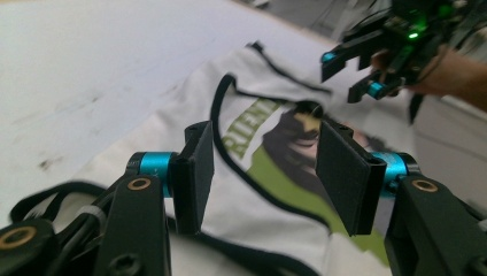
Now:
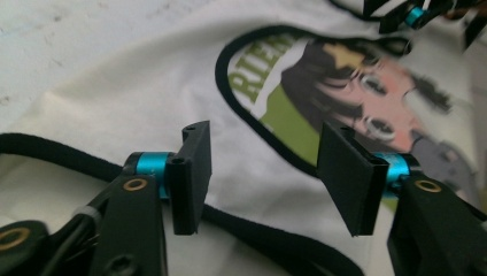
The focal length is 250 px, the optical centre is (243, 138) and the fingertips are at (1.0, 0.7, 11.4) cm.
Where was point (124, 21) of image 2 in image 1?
[143, 99]
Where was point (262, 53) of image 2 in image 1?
[247, 121]
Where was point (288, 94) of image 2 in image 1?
[268, 153]
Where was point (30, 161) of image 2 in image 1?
[83, 198]
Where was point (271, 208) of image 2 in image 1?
[255, 236]
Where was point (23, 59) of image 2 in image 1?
[71, 130]
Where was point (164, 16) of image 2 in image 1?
[172, 95]
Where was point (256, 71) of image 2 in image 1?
[243, 135]
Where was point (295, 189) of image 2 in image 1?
[274, 222]
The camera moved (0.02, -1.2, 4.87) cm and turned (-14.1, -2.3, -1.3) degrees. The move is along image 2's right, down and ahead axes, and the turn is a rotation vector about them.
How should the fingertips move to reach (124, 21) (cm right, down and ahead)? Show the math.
In image 1: (143, 99)
Lens distortion: small
With the camera's turn undone = (143, 99) rotated by (14.1, 2.3, 1.3) degrees = (149, 31)
Parallax in x = 149 - 124 = 25 px
Pixels from centre = 149 - 243 = -94 px
Depth = (focal length · move right - pixels from centre · move ahead) / parallax = (250 · 0.02 - (-94) · 4.87) / 25 = (5 - (-457.78)) / 25 = 462.78 / 25 = 18.5 cm
Right of the camera = (x - centre x) · depth / focal length = (124 - 243) · 18.5 / 250 = -8.8 cm
Down from the camera = (y - centre y) · depth / focal length = (21 - 138) · 18.5 / 250 = -8.7 cm
Offset = (right, down, depth) - fingertips = (-8.8, -8.7, 18.5) - (1.0, 0.7, 11.4) = (-9.8, -9.4, 7.1) cm
Between the fingers? no
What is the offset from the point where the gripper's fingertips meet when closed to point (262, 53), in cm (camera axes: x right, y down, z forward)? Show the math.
In image 1: (247, 121)
Lens distortion: small
With the camera's turn undone = (247, 121) rotated by (14.1, 2.3, 1.3) degrees = (259, 57)
Parallax in y = 57 - 53 = 4 px, too small to triangulate
Depth ≈ 19.3 cm
Right of the camera = (x - centre x) · depth / focal length = (262 - 243) · 19.3 / 250 = 1.5 cm
Down from the camera = (y - centre y) · depth / focal length = (53 - 138) · 19.3 / 250 = -6.6 cm
Offset = (right, down, depth) - fingertips = (1.5, -6.6, 19.3) - (1.0, 0.7, 11.4) = (0.5, -7.3, 7.9) cm
Between the fingers? no
